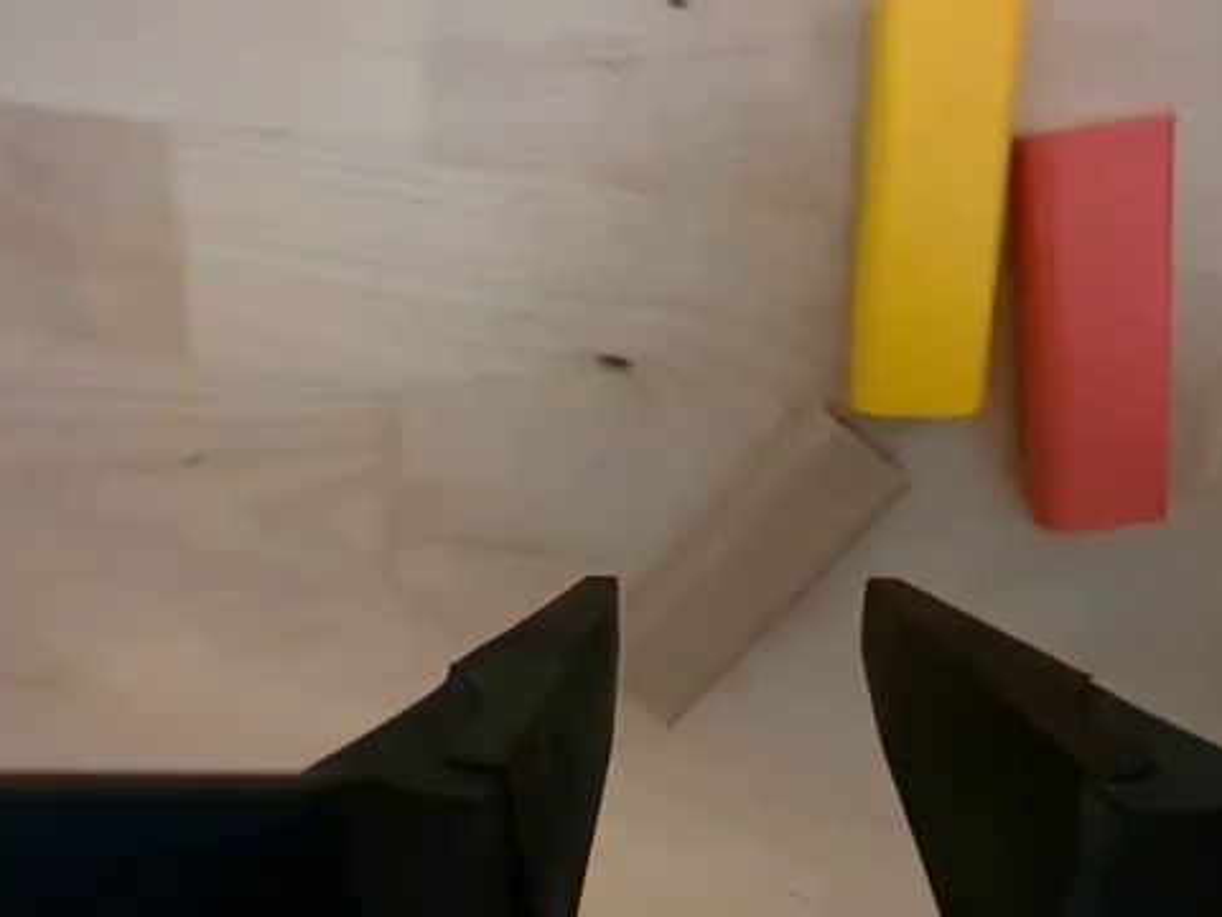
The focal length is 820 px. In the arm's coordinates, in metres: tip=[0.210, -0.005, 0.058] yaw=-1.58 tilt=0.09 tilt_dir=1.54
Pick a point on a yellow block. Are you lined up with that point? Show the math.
Yellow block: pixel (935, 207)
Where the gripper would land: (749, 440)
Offset right in the picture ≈ 0.031 m
Offset up in the picture ≈ 0.047 m
Picture right, in the arm's axes = (cos(yaw), sin(yaw)) = (cos(-1.58), sin(-1.58)) = (-0.009, -1.000)
Picture up, in the arm's axes = (-sin(yaw), cos(yaw)) = (1.000, -0.009)
Move = offset right × picture right + offset up × picture up = 0.031 × (-0.009, -1.000) + 0.047 × (1.000, -0.009) = (0.047, -0.031) m
Goal = tip + move = (0.210, -0.005) + (0.047, -0.031) = (0.257, -0.036) m
Distance to move = √(0.047² + (-0.031)²) = 0.056 m
Lined up (within 0.02 m)? 0.056 ≥ 0.02, so no
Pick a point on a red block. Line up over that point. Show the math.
Red block: pixel (1095, 322)
Where the gripper would land: (749, 440)
Offset right in the picture ≈ 0.062 m
Offset up in the picture ≈ 0.028 m
Picture right, in the arm's axes = (cos(yaw), sin(yaw)) = (cos(-1.58), sin(-1.58)) = (-0.009, -1.000)
Picture up, in the arm's axes = (-sin(yaw), cos(yaw)) = (1.000, -0.009)
Move = offset right × picture right + offset up × picture up = 0.062 × (-0.009, -1.000) + 0.028 × (1.000, -0.009) = (0.027, -0.062) m
Goal = tip + move = (0.210, -0.005) + (0.027, -0.062) = (0.237, -0.067) m
Distance to move = √(0.027² + (-0.062)²) = 0.068 m
Lined up before the move (within 0.02 m)? 0.068 ≥ 0.02, so no
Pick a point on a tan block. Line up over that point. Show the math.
Tan block: pixel (759, 554)
Where the gripper would land: (749, 440)
Offset right in the picture ≈ 0.003 m
Offset up in the picture ≈ -0.026 m
Picture right, in the arm's axes = (cos(yaw), sin(yaw)) = (cos(-1.58), sin(-1.58)) = (-0.009, -1.000)
Picture up, in the arm's axes = (-sin(yaw), cos(yaw)) = (1.000, -0.009)
Move = offset right × picture right + offset up × picture up = 0.003 × (-0.009, -1.000) + (-0.026) × (1.000, -0.009) = (-0.026, -0.003) m
Goal = tip + move = (0.210, -0.005) + (-0.026, -0.003) = (0.184, -0.008) m
Distance to move = √((-0.026)² + (-0.003)²) = 0.026 m
Lined up before the move (within 0.02 m)? 0.026 ≥ 0.02, so no
